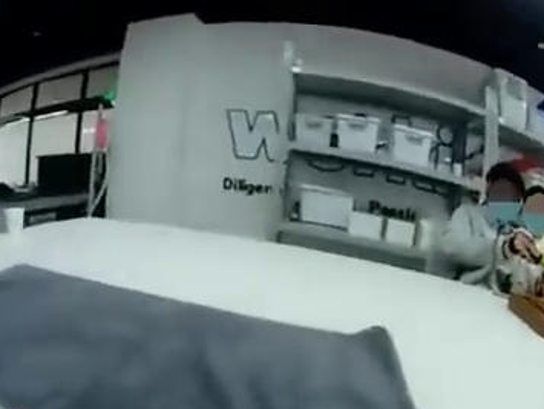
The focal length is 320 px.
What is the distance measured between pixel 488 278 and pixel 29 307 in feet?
5.150

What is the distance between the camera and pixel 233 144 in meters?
2.904

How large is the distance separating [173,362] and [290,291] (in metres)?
0.358

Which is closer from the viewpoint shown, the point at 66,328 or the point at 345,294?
the point at 66,328

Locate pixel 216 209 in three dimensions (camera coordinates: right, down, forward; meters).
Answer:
(-0.500, 0.040, 2.953)

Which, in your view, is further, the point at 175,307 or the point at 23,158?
the point at 23,158

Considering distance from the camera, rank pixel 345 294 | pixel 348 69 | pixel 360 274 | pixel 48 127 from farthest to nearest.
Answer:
1. pixel 48 127
2. pixel 348 69
3. pixel 360 274
4. pixel 345 294

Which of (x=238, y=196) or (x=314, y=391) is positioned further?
(x=238, y=196)

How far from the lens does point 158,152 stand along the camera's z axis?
113.11 inches

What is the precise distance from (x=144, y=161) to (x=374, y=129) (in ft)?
6.637

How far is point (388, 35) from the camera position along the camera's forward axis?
8.796 ft

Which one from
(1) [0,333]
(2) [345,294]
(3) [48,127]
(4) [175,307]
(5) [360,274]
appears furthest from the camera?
(3) [48,127]

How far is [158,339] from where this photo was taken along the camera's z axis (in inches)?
13.83

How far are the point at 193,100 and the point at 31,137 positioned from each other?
2.842 meters

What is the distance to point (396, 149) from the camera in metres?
2.106

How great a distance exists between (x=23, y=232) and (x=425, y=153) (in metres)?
2.286

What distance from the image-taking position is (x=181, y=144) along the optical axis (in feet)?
9.374

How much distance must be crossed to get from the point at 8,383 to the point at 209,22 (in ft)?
11.091

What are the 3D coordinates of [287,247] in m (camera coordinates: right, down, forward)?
(0.054, 0.149, 1.132)

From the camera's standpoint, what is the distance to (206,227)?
2.977 metres

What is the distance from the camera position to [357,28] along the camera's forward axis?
8.888 feet

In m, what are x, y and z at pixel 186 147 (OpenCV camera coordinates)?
(-0.760, -0.541, 2.892)

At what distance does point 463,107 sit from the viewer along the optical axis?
2029 mm
